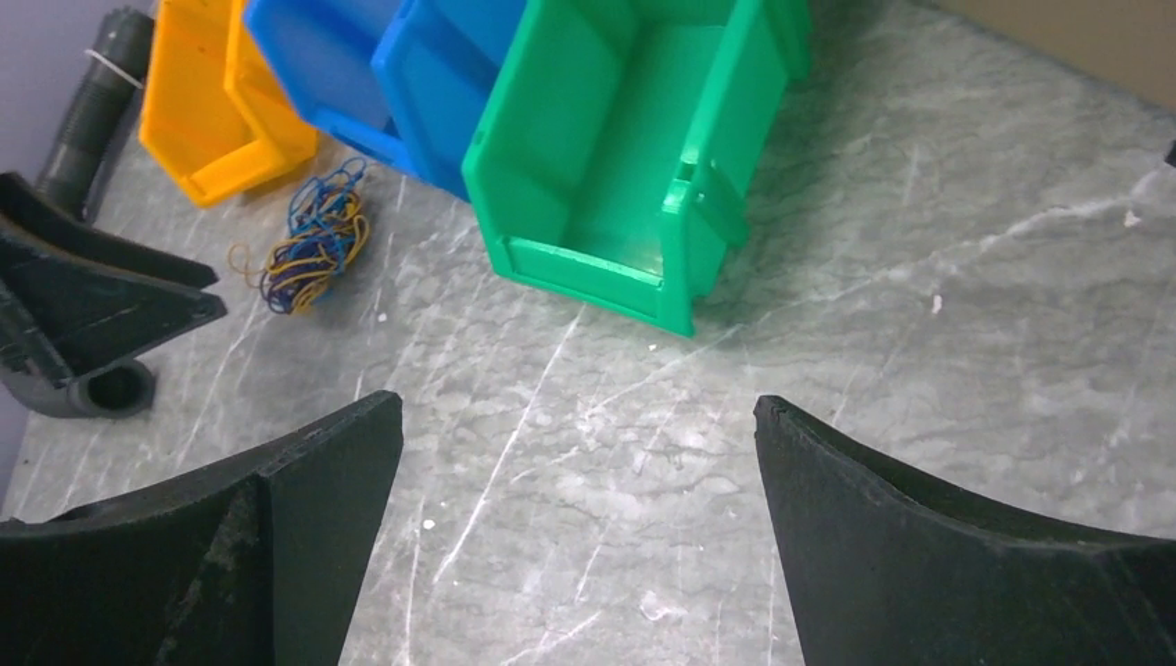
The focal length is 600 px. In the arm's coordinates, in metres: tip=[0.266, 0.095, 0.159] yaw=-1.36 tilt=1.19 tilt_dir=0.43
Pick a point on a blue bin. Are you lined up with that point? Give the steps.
Blue bin: pixel (443, 49)
Spot straight below the gripper: (745, 445)
Offset right in the picture ≈ -0.115 m
Offset up in the picture ≈ 0.195 m
Picture right, in the arm's axes = (cos(yaw), sin(yaw)) = (cos(-1.36), sin(-1.36)) = (0.209, -0.978)
Picture up, in the arm's axes = (-sin(yaw), cos(yaw)) = (0.978, 0.209)
Move = offset right × picture right + offset up × picture up = -0.115 × (0.209, -0.978) + 0.195 × (0.978, 0.209) = (0.167, 0.153) m
New position = tip + move = (0.266, 0.095) + (0.167, 0.153) = (0.433, 0.248) m
Distance to move = √(0.167² + 0.153²) = 0.226 m
Lined up (within 0.02 m)? 0.226 ≥ 0.02, so no
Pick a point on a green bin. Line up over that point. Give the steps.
Green bin: pixel (623, 132)
Spot straight below the gripper: (745, 445)
Offset right in the picture ≈ -0.057 m
Offset up in the picture ≈ 0.178 m
Picture right, in the arm's axes = (cos(yaw), sin(yaw)) = (cos(-1.36), sin(-1.36)) = (0.209, -0.978)
Picture up, in the arm's axes = (-sin(yaw), cos(yaw)) = (0.978, 0.209)
Move = offset right × picture right + offset up × picture up = -0.057 × (0.209, -0.978) + 0.178 × (0.978, 0.209) = (0.162, 0.093) m
New position = tip + move = (0.266, 0.095) + (0.162, 0.093) = (0.428, 0.188) m
Distance to move = √(0.162² + 0.093²) = 0.187 m
Lined up before the move (within 0.02 m)? 0.187 ≥ 0.02, so no
